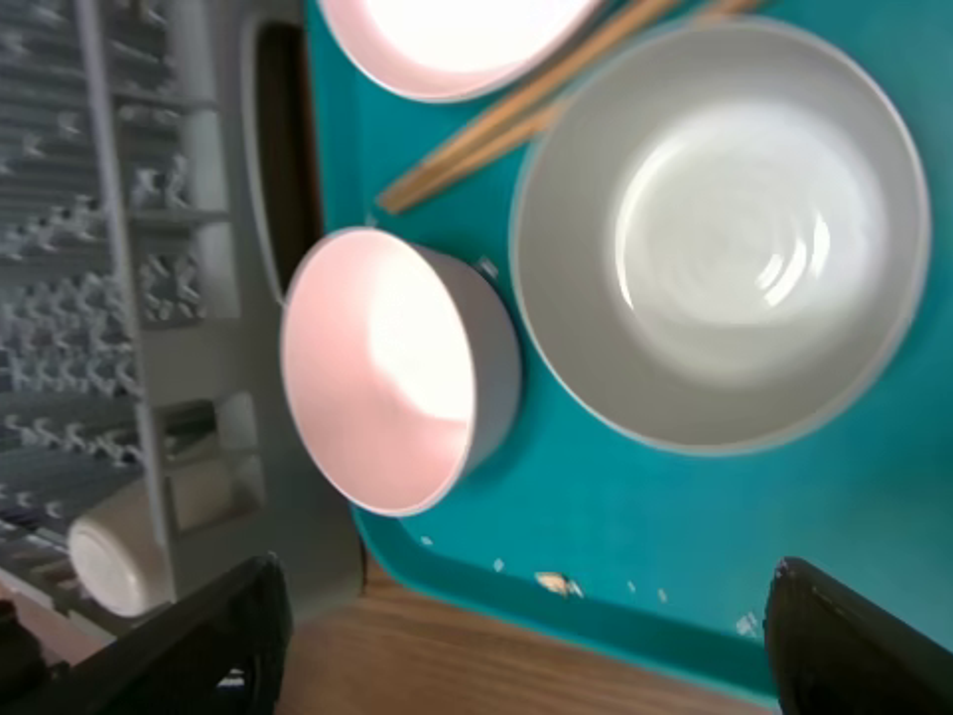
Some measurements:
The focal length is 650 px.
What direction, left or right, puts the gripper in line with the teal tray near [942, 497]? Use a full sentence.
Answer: From the hand's current position, the teal tray near [942, 497] is to the right.
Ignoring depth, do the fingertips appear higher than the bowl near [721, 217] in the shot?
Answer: No.
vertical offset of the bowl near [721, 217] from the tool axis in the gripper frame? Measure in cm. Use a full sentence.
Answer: The up/down move of the end effector in its own frame that lines it up with the bowl near [721, 217] is 2.3 centimeters up.
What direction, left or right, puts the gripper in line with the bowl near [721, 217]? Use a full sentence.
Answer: From the hand's current position, the bowl near [721, 217] is to the right.
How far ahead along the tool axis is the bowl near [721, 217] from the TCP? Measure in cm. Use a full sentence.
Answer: Along the tool axis, the bowl near [721, 217] sits beyond the tool tip by 14.7 centimeters.
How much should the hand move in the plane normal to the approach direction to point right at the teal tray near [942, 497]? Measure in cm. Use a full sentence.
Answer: The in-plane displacement from the gripper axis to the teal tray near [942, 497] amounts to 12.6 centimeters right and 4.9 centimeters down.
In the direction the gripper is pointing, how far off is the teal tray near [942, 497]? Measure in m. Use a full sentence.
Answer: For the fingertips to be even with the teal tray near [942, 497], the arm must advance 0.088 meters.
